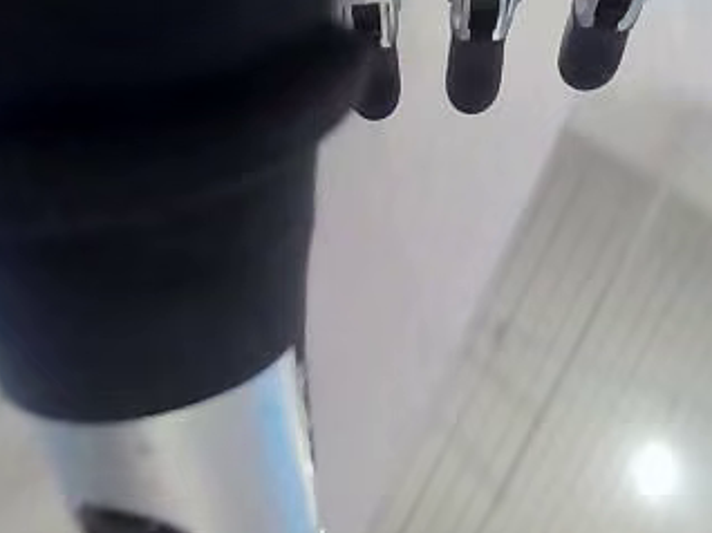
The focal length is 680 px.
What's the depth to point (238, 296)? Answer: The camera depth at point (238, 296) is 2.4 in.
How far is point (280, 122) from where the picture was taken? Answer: The camera is separated from point (280, 122) by 2.2 in.
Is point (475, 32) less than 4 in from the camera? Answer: No.
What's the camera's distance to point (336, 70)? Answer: From where the picture was taken, point (336, 70) is about 2.3 in away.
